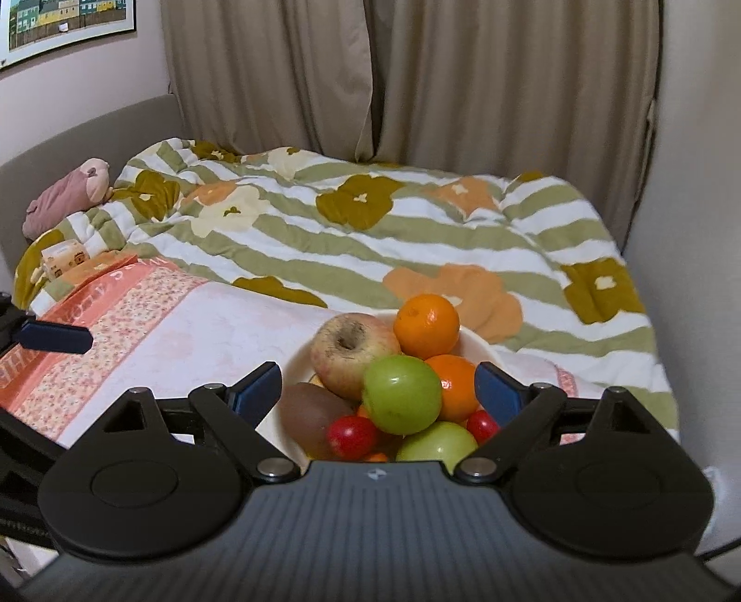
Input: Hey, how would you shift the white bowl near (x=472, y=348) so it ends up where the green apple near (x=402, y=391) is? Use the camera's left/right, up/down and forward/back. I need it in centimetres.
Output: left by 7.1cm, down by 0.8cm and back by 9.7cm
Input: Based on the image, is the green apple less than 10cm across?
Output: yes
